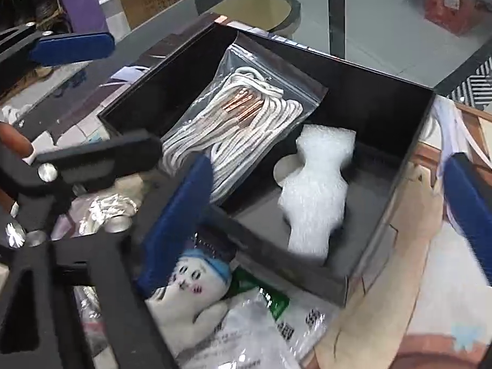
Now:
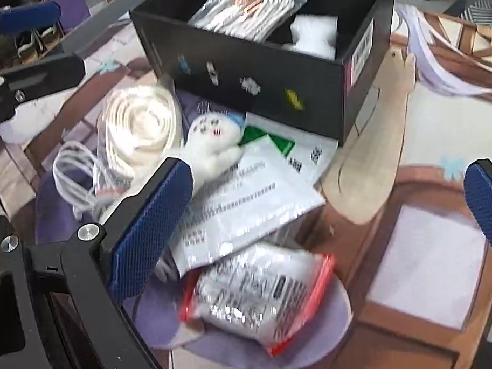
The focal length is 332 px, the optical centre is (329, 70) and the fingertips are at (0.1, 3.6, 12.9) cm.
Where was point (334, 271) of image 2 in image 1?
out of view
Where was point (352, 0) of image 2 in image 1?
[374, 110]
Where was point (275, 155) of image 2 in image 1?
[263, 320]
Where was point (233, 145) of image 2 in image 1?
[216, 301]
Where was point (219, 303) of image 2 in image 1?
out of view
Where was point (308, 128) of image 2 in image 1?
[306, 287]
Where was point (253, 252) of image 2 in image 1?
out of view
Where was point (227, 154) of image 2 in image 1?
[209, 313]
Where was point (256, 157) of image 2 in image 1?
[243, 320]
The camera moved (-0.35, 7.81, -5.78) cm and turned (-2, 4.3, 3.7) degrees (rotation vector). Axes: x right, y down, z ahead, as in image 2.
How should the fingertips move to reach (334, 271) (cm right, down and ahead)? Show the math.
In image 1: out of view, so can't triangulate
Depth by eye ≈ 15.3 cm
Right of the camera ≈ 0.3 cm
Down from the camera ≈ 10.7 cm
From the fingertips = (right, down, depth) - fingertips = (0.3, 10.7, 15.3) - (0.1, 3.6, 12.9) = (0.2, 7.1, 2.4) cm
Would closing now pinch that exact spot? no
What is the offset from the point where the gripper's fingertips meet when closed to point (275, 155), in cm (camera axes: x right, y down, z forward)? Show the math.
In image 1: (263, 320)
Lens distortion: too large to triangulate
Depth by eye ≈ 19.8 cm
Right of the camera ≈ -3.3 cm
Down from the camera ≈ 5.3 cm
From the fingertips = (right, down, depth) - fingertips = (-3.3, 5.3, 19.8) - (0.1, 3.6, 12.9) = (-3.4, 1.7, 6.9) cm
Would closing now pinch that exact spot? no
